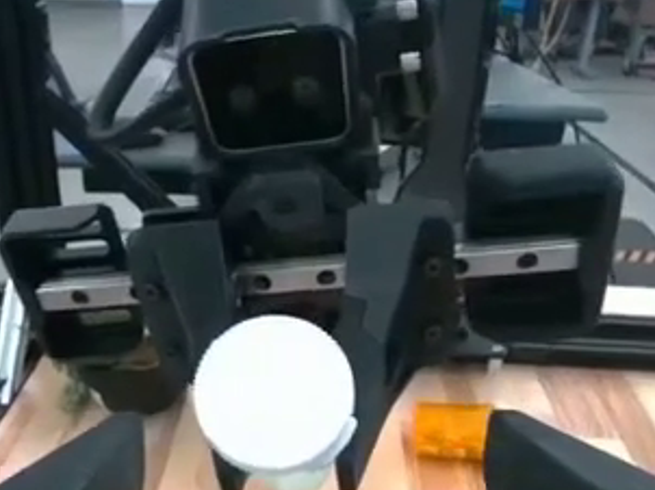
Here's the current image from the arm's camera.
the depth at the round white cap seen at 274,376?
roughly 11.9 centimeters

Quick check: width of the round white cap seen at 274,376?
roughly 2.7 centimeters

